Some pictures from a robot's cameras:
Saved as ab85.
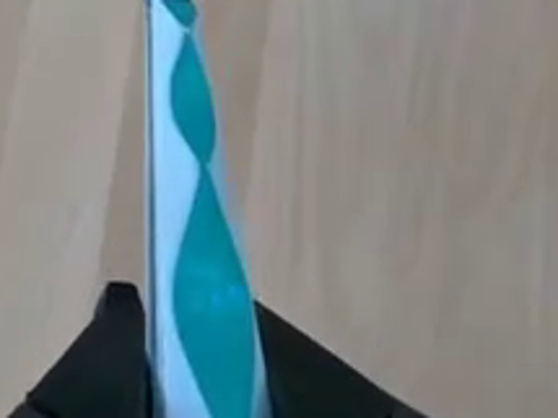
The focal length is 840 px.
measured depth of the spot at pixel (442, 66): 25.8 centimetres
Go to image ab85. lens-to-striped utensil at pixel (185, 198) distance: 8.9 centimetres
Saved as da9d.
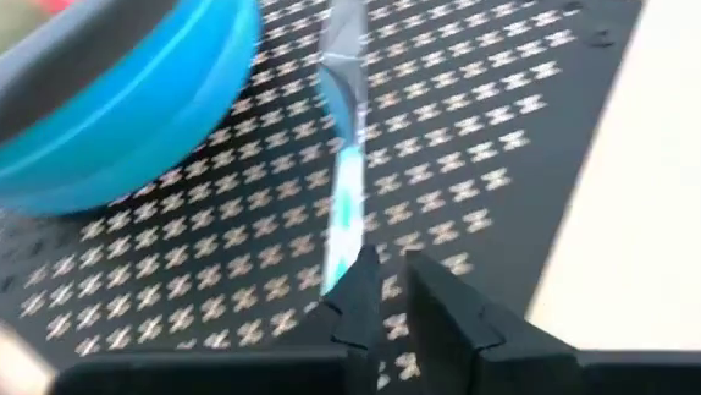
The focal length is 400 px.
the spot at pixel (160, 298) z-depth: 12.6 centimetres
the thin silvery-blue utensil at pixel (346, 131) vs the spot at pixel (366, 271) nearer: the spot at pixel (366, 271)
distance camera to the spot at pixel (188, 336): 11.9 centimetres
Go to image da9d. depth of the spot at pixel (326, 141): 14.1 centimetres
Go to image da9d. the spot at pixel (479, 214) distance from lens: 11.9 centimetres
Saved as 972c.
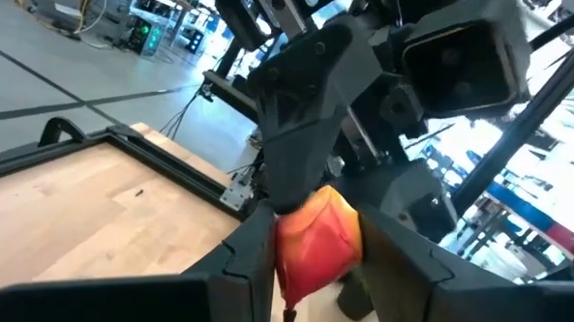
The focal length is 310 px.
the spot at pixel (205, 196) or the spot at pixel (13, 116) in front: the spot at pixel (205, 196)
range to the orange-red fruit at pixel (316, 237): 9.4 centimetres
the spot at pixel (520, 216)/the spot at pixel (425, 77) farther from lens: the spot at pixel (520, 216)
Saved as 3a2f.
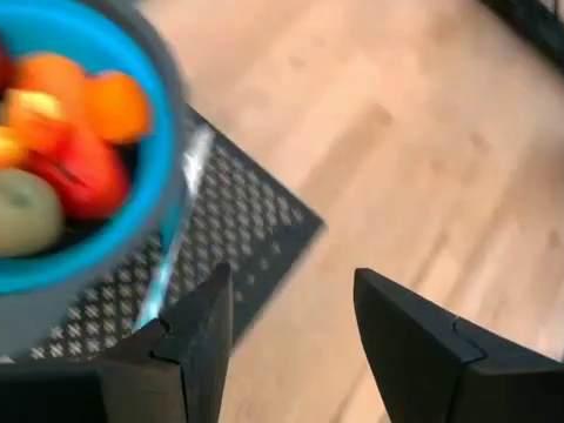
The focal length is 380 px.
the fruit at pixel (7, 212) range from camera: 17.3 centimetres
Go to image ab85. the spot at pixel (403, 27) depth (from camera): 26.4 centimetres
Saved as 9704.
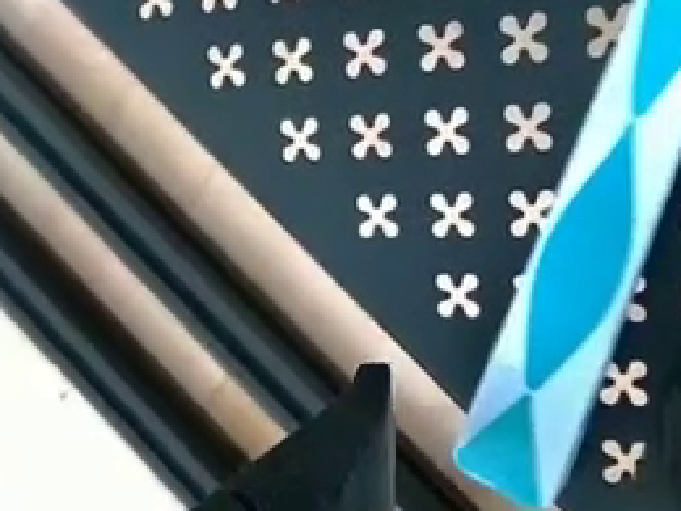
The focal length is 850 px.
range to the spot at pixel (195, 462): 29.9 centimetres
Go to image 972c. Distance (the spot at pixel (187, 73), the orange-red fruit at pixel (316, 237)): 544.8 centimetres
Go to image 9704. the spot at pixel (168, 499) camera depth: 31.9 centimetres
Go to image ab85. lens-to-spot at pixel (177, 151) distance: 9.3 centimetres
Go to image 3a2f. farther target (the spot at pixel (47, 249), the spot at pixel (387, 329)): the spot at pixel (47, 249)
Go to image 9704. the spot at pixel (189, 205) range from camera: 30.0 centimetres
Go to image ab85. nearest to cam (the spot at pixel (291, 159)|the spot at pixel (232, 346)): the spot at pixel (232, 346)
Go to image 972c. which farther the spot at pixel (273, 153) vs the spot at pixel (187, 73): the spot at pixel (187, 73)
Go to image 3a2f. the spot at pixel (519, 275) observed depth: 53.6 centimetres
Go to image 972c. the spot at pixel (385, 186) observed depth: 16.0 centimetres
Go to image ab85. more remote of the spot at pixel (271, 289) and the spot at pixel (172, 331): the spot at pixel (271, 289)
